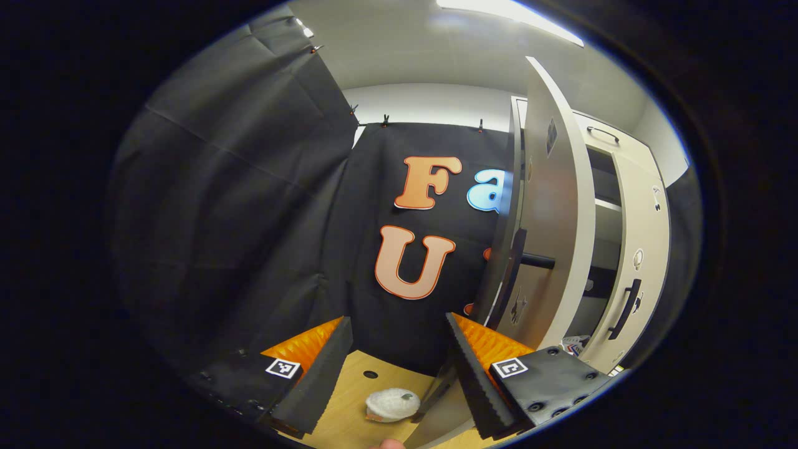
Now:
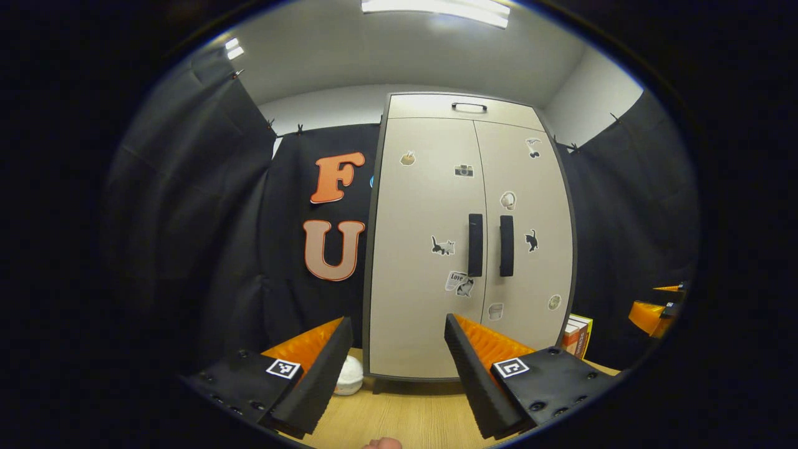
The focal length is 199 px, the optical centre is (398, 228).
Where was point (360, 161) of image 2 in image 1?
[457, 168]
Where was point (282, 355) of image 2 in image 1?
on the gripper
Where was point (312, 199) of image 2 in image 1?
[396, 202]
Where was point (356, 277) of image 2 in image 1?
[432, 300]
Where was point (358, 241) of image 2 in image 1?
[444, 261]
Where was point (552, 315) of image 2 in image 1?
out of view
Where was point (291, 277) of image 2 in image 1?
[353, 283]
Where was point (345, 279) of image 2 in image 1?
[418, 299]
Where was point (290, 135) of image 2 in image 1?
[374, 125]
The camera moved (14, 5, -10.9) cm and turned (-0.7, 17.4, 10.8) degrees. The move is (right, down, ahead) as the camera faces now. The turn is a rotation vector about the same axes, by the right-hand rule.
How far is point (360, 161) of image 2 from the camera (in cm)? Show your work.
Match in image 1: (457, 168)
Lens distortion: too large to triangulate
Estimated depth ≈ 93.7 cm
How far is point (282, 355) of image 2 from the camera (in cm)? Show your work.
Match in image 1: it moves with the camera, so can't triangulate
Estimated depth ≈ 7.5 cm
